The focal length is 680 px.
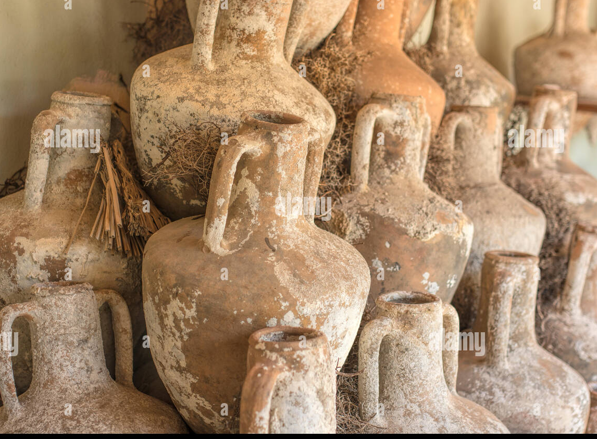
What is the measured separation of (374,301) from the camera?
5.47ft

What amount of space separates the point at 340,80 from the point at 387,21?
0.29 meters

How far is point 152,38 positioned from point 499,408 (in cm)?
144

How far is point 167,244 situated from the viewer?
1336 mm

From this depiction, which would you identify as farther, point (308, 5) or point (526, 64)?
point (526, 64)

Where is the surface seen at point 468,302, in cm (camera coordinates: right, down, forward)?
(50, 25, 201)

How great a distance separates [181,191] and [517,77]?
6.48 ft

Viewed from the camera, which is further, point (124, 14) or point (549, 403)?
point (124, 14)

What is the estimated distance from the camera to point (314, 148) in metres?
1.38

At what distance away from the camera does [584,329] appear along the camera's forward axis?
6.95 feet

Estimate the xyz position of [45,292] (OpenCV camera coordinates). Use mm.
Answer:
(-495, 143, 1332)

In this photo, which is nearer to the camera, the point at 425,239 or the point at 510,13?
the point at 425,239

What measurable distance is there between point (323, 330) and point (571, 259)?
118 cm

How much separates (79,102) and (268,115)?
1.55 feet

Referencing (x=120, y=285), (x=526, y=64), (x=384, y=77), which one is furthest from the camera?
(x=526, y=64)

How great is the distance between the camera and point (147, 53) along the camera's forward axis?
6.79 ft

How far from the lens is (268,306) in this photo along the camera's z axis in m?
1.21

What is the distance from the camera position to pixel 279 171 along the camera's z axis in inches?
50.3

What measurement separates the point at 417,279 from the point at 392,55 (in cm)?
69

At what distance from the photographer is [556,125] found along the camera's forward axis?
7.89 ft

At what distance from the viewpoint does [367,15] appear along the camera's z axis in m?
1.98

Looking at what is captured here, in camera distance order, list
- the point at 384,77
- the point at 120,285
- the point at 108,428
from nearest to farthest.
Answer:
the point at 108,428
the point at 120,285
the point at 384,77

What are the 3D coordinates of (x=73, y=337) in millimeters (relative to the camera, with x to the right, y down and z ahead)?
(-451, 237, 1363)
